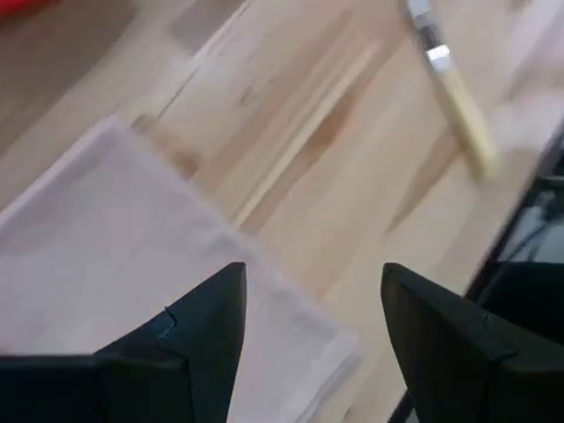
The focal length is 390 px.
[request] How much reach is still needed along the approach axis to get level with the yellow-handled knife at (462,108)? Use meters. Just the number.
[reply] 0.242
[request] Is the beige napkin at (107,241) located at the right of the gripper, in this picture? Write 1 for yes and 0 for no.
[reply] 0
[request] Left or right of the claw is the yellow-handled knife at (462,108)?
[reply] right
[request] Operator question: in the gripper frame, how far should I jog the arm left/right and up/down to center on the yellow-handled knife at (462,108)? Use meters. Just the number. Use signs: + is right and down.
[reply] [0.141, -0.032]
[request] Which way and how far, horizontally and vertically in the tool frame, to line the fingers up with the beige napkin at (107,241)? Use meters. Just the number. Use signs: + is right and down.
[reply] [-0.106, 0.027]
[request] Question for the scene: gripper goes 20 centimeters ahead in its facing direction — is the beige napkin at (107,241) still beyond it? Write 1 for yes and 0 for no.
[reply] 0
